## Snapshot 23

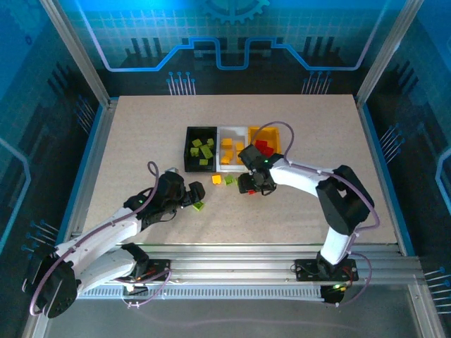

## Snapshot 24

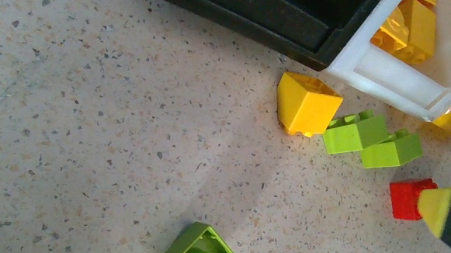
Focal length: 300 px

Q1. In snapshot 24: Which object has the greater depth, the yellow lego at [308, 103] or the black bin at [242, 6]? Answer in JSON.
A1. {"estimate": "yellow lego"}

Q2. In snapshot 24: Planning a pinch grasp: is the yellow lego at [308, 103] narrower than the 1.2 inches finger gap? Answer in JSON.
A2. {"estimate": false}

